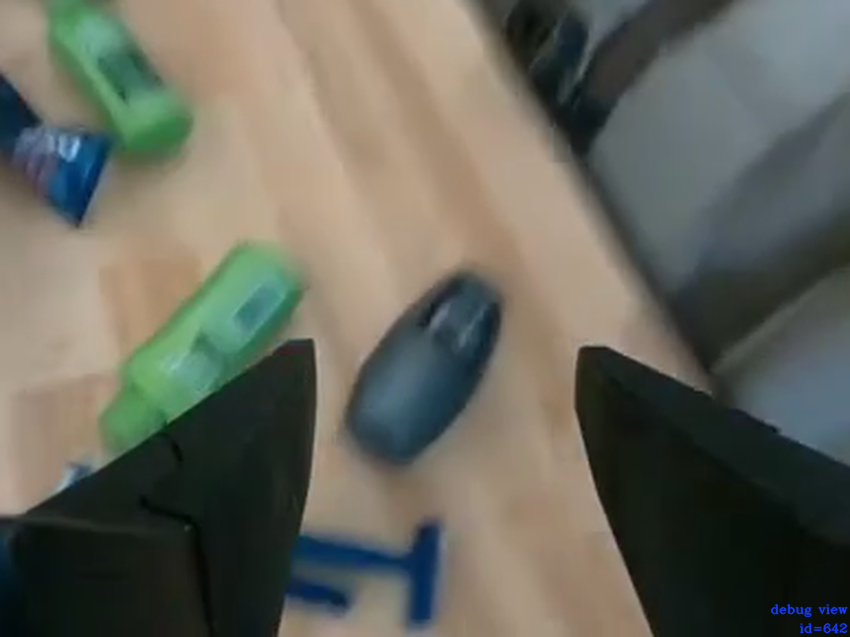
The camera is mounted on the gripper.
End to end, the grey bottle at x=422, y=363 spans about 86 mm.
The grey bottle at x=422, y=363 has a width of 41 mm.
